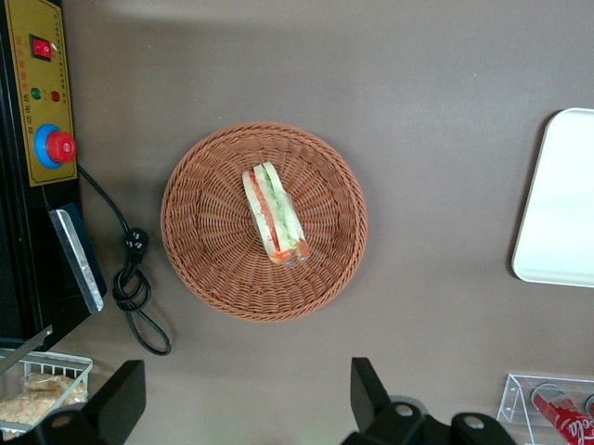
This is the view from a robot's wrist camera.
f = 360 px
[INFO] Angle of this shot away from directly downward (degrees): 13°
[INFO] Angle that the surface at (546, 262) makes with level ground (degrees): 0°
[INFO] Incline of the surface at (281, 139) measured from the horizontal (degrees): 57°
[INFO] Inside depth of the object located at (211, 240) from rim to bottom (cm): 4.1 cm
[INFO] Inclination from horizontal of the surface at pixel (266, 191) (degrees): 47°
